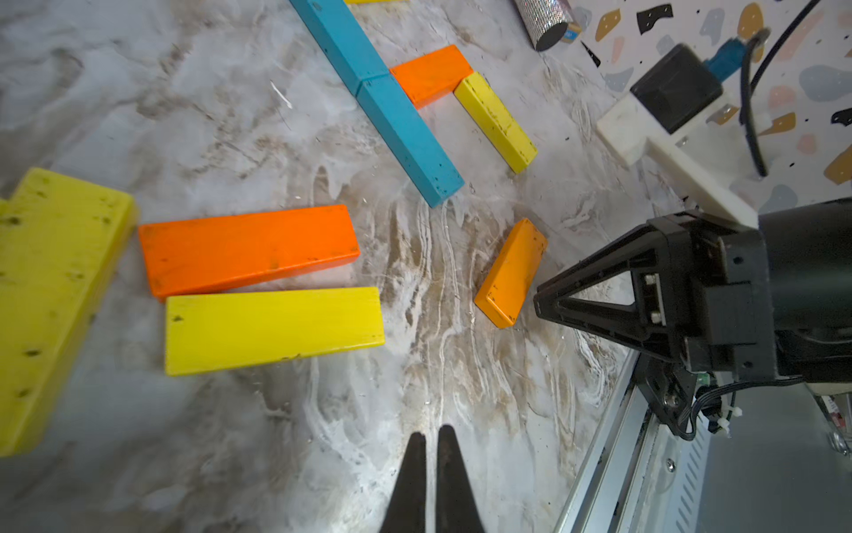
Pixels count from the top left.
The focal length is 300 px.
What's the orange loose block at (250, 249)'s width? Use cm. Use a full sentence.
Side to side, the width of the orange loose block at (250, 249) is about 3.0 cm.
Hey, how wide's the yellow side block at (495, 121)? Use cm. Use a full sentence.
The physical width of the yellow side block at (495, 121) comes out to 3.0 cm.
The yellow loose block at (274, 329) is how far from the yellow side block at (495, 121)? Use cm. Use a full sentence.
The yellow side block at (495, 121) and the yellow loose block at (274, 329) sit about 23.3 cm from each other.
What's the span of the yellow side block at (495, 121) along its longest direction? Use cm. Use a full sentence.
The real-world length of the yellow side block at (495, 121) comes to approximately 8.8 cm.
Which is nearer to the camera, would you say: the yellow side block at (495, 121) or the yellow loose block at (274, 329)? Use a full sentence.
The nearer to the camera, of the yellow side block at (495, 121) and the yellow loose block at (274, 329), is the yellow loose block.
